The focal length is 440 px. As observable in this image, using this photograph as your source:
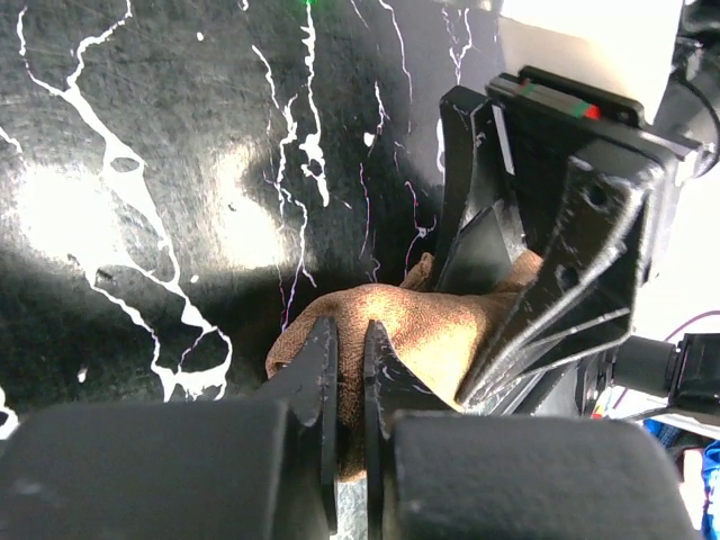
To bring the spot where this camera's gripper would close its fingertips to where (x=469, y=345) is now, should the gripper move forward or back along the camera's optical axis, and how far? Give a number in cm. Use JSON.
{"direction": "forward", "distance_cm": 2.4}

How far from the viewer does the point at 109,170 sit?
11.3cm

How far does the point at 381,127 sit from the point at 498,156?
1.97 inches

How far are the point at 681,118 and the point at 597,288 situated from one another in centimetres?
6.6

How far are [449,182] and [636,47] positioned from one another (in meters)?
0.081

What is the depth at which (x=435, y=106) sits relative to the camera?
0.697 feet

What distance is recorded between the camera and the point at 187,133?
12.7 cm

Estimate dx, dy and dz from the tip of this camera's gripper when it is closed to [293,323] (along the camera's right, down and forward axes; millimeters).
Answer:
(-22, -2, 6)

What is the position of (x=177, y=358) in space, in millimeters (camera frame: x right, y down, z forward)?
(-57, 26, 134)

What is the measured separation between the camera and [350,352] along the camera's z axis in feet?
0.436

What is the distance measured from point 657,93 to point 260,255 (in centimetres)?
13.4

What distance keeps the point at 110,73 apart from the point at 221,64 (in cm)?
3.2

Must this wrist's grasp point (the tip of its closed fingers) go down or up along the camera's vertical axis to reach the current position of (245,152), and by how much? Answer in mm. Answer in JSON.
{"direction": "up", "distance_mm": 59}

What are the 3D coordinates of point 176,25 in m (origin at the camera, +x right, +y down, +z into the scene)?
(-0.051, -0.069, 0.120)

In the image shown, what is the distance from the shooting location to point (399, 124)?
0.638ft

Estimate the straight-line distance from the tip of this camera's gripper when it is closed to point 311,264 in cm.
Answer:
3.4

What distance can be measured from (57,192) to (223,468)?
0.330 feet

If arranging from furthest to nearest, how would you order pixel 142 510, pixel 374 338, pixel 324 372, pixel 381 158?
pixel 381 158 > pixel 374 338 > pixel 324 372 > pixel 142 510

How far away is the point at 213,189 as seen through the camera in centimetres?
13.5

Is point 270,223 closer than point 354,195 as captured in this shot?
Yes

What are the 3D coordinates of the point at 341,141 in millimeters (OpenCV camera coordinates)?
(-8, -52, 171)

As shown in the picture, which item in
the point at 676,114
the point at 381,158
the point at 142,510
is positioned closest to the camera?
the point at 142,510

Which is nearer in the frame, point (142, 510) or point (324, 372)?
point (142, 510)

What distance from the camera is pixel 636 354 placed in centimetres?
47.5

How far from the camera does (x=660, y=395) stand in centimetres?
46.1

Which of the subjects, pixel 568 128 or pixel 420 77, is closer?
pixel 568 128

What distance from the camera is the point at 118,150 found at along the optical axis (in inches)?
4.49
